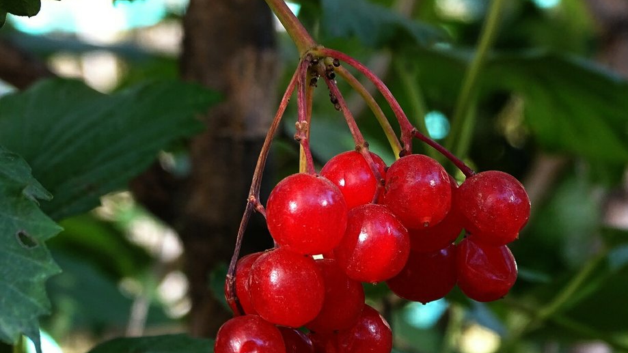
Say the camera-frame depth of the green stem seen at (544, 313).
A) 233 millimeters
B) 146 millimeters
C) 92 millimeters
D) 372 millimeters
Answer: A
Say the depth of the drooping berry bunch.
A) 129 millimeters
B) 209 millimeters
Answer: A
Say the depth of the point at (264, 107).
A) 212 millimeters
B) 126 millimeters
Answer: A
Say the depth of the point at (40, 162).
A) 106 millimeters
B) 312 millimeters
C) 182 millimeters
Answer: C
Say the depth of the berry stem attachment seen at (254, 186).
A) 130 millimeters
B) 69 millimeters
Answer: A
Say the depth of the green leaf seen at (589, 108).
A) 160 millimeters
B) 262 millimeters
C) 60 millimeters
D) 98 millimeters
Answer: B
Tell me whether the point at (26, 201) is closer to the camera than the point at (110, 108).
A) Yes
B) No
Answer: A
